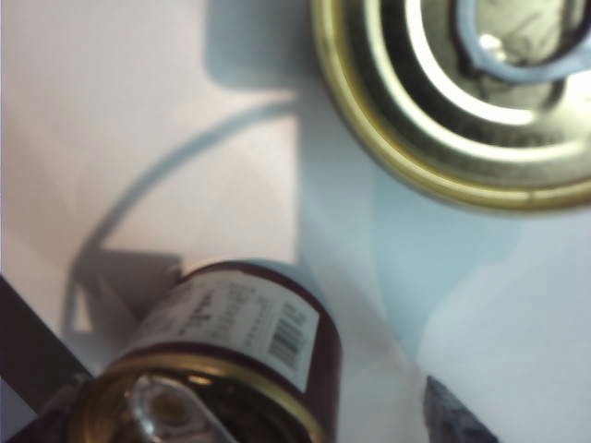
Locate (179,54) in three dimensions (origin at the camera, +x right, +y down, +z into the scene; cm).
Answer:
(-2.6, -3.5, 9.0)

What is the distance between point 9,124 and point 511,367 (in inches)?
5.44

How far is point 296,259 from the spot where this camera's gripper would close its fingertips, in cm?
3.0

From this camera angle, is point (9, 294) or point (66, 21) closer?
point (66, 21)

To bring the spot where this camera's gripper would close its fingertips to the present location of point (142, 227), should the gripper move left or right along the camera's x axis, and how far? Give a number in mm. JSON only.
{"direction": "left", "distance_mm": 32}

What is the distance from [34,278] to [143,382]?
0.065 metres

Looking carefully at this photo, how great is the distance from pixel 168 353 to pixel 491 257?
7.3 cm

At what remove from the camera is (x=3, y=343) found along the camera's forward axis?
0.434ft

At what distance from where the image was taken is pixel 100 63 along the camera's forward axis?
9.3 cm

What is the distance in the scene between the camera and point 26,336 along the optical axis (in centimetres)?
12.9

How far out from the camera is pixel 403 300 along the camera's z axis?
0.104 metres

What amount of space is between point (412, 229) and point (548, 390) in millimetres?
57

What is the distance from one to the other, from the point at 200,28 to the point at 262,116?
22 millimetres

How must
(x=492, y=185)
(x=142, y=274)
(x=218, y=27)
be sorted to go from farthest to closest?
(x=142, y=274)
(x=218, y=27)
(x=492, y=185)

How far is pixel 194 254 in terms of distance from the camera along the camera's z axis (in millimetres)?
108

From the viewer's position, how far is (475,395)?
11.2cm

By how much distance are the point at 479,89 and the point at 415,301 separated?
0.062 metres

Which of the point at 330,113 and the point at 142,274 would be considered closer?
the point at 330,113

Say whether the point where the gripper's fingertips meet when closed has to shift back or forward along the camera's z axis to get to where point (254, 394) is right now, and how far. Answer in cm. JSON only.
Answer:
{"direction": "back", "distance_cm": 2.1}

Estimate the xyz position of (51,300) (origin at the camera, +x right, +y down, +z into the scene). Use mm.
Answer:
(-72, 23, 122)

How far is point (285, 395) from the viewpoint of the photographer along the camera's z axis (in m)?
0.076

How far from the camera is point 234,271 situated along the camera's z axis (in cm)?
10.3

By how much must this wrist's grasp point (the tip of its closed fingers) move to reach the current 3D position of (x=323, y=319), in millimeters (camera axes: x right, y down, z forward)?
(15, -13, 8)

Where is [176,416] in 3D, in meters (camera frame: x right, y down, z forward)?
(-0.023, 0.037, 0.078)

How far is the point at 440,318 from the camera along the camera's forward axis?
105 millimetres

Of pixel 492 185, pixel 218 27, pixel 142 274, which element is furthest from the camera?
pixel 142 274

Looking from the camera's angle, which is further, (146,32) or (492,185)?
(146,32)
